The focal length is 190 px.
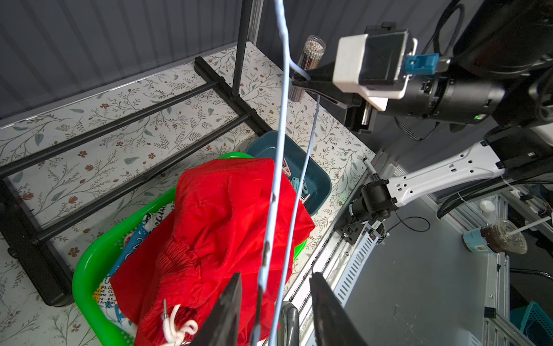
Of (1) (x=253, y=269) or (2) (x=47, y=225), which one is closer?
(1) (x=253, y=269)

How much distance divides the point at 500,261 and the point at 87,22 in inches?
56.19

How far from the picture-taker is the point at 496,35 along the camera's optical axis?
0.146 m

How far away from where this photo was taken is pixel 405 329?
19.43 inches

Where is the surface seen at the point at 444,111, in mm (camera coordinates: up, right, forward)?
(59, 174, 201)

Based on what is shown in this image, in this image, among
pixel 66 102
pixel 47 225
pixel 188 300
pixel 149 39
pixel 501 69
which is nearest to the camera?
pixel 501 69

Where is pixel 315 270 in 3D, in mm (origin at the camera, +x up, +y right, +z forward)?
(-234, 99, 496)

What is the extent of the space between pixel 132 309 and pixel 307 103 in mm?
742

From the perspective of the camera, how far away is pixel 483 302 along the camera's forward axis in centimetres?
60.0

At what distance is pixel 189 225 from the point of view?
263mm

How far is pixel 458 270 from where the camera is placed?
62.7cm

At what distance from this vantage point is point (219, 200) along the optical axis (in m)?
0.281

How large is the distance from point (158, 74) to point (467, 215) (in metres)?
1.222

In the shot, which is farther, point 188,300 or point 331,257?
point 331,257

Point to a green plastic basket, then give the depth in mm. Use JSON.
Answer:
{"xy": [82, 263], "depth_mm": 298}

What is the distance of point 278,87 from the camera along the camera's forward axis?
0.771 metres

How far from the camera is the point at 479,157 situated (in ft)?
1.258

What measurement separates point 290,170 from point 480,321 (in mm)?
696
